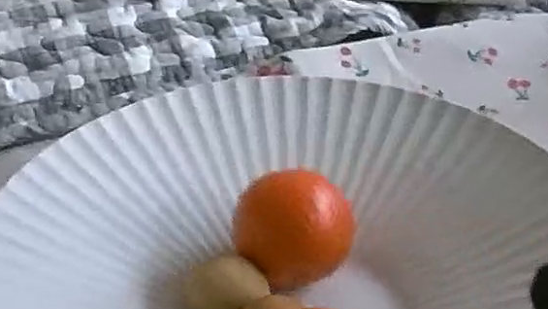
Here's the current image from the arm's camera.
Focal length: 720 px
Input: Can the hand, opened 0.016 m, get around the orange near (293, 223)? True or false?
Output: False
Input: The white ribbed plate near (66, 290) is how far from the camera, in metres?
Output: Somewhere near 0.233 m.
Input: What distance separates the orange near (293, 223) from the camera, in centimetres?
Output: Roughly 23.0 cm.
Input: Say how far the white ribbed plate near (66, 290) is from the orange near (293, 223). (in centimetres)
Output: Approximately 7.7 cm.
